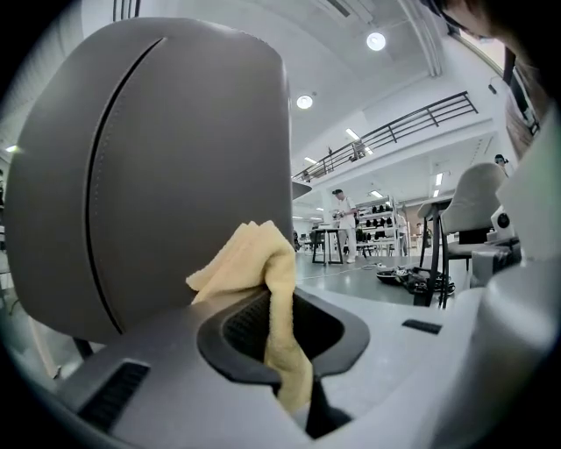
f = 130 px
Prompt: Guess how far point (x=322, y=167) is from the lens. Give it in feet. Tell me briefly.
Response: 16.7ft or so.

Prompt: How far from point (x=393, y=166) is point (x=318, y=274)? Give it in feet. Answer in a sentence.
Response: That's roughly 11.4ft.

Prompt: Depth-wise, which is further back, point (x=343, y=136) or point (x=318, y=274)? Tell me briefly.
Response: point (x=343, y=136)

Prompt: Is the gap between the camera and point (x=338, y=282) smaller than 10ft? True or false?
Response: true

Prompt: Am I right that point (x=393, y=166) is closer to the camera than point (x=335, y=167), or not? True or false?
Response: true

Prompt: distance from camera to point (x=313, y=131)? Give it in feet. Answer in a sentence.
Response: The camera is 17.2ft from point (x=313, y=131).

